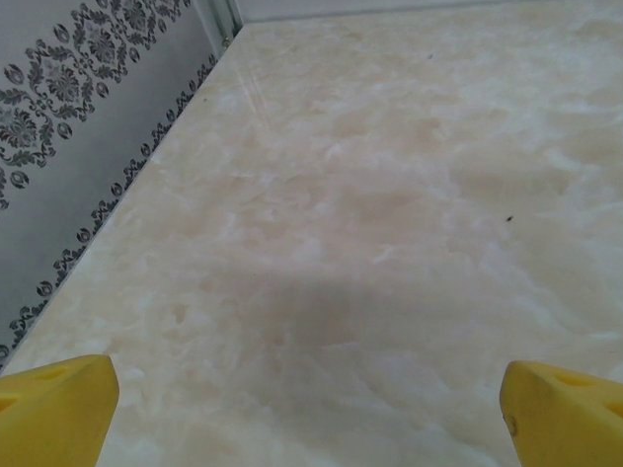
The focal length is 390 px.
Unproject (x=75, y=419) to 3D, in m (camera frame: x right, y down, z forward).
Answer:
(-0.049, 0.039, 0.079)

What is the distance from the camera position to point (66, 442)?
0.076 m

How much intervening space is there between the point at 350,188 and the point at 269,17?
0.323m

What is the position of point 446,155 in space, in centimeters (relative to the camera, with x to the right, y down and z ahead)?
(9.8, -5.7, 28.3)

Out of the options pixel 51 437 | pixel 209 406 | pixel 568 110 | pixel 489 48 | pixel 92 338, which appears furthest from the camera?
pixel 489 48

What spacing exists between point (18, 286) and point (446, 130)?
1.209ft

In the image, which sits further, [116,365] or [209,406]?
[116,365]

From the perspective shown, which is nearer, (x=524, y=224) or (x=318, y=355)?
(x=318, y=355)

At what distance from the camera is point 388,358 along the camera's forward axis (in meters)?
0.207

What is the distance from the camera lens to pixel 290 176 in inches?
12.01

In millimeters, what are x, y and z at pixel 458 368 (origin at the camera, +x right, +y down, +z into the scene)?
(75, 69, 197)

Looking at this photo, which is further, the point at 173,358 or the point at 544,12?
the point at 544,12

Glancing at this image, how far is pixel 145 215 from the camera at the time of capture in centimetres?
31.3

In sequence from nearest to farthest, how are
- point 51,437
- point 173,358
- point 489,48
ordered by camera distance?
point 51,437 → point 173,358 → point 489,48

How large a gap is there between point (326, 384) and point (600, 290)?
0.502 feet

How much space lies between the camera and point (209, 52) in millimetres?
517

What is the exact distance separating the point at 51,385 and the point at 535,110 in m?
0.331

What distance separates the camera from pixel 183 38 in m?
0.469

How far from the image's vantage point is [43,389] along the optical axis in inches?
2.84

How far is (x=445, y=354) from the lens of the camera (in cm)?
20.2

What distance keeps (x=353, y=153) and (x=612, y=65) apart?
0.689 feet

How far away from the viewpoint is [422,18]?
402mm

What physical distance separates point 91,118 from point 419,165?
305mm
